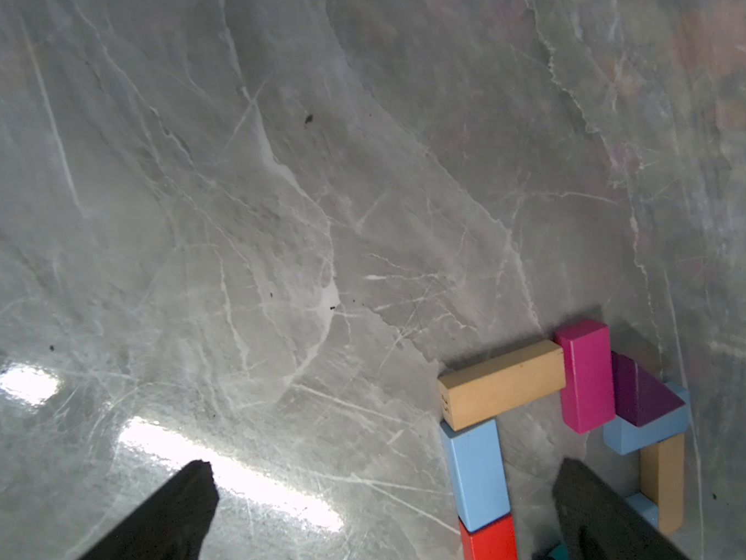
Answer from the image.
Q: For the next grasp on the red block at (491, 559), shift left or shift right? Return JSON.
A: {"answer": "right"}
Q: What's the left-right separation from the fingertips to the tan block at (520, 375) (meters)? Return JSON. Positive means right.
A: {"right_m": 0.071}
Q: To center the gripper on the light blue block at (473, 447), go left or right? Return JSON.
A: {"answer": "right"}
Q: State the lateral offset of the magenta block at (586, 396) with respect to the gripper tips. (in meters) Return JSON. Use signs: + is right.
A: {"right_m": 0.117}
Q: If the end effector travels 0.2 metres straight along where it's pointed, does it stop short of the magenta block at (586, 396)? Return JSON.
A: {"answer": false}
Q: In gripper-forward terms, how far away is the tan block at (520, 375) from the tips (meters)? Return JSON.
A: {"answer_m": 0.099}
